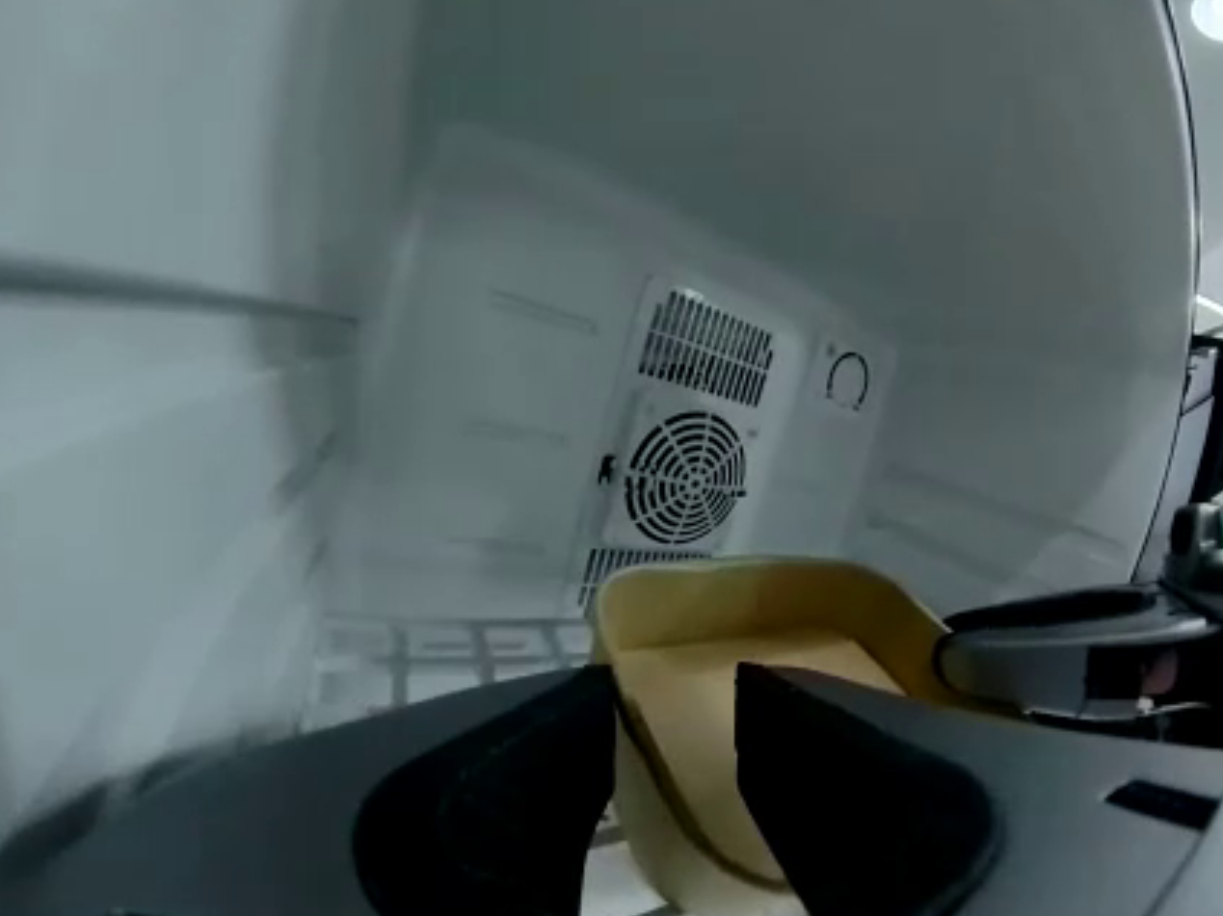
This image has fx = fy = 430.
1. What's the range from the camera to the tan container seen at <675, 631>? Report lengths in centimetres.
14.9
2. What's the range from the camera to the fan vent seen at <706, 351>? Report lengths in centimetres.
24.6
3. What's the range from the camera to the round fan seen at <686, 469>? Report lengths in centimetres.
24.5
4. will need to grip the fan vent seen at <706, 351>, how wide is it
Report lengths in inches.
1.9
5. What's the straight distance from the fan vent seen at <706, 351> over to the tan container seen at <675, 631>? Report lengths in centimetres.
15.7
